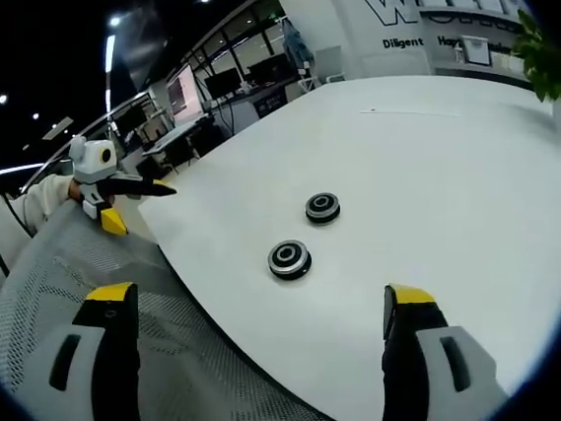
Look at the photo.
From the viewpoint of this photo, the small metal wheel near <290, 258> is 19.5 cm away.
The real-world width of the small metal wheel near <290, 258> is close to 4.0 cm.
